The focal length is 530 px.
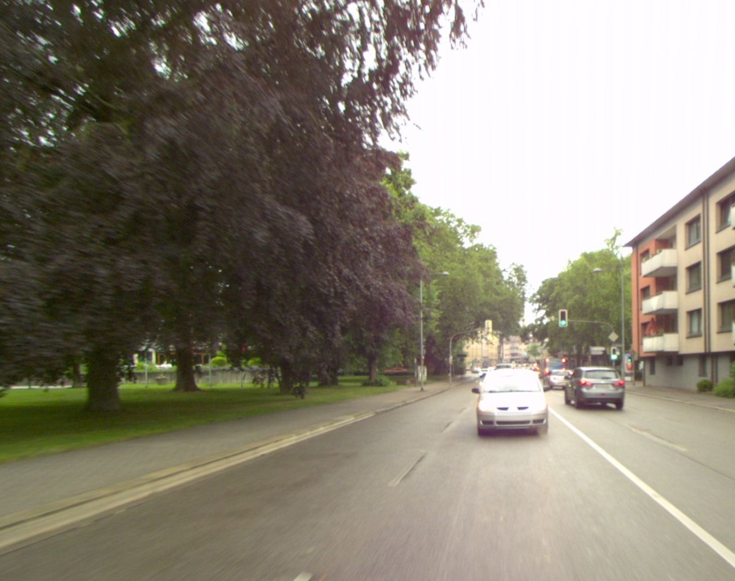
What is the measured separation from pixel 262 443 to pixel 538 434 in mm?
6336

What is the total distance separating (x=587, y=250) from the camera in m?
56.4

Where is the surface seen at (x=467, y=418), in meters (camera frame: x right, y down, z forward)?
(3.38, 4.20, 16.98)

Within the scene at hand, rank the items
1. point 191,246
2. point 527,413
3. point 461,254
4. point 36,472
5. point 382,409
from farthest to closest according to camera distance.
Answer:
1. point 461,254
2. point 382,409
3. point 191,246
4. point 527,413
5. point 36,472

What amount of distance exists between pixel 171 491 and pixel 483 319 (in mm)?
56129

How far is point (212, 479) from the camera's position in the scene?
30.0 ft

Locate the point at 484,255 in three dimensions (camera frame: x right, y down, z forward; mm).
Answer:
(16651, -4947, 72754)

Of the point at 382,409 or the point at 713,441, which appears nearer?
the point at 713,441

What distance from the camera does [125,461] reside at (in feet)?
33.7

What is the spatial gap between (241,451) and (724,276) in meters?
26.0

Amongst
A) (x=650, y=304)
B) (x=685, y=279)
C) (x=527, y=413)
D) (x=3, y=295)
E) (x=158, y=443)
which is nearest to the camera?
(x=3, y=295)

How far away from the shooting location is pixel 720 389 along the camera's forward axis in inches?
889

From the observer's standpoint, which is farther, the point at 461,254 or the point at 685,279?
the point at 461,254

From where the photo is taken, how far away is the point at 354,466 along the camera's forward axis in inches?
374

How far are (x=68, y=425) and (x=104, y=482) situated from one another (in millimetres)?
9084

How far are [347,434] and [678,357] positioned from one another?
27147 mm

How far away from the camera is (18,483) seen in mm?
8672

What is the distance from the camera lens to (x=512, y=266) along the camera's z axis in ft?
232

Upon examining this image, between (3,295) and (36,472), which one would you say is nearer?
(36,472)

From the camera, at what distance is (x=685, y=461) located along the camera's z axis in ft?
25.8

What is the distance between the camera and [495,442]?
36.7 ft

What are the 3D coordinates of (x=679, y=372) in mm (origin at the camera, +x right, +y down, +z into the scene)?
(20697, 5122, 31044)

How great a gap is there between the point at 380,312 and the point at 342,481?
1456 cm
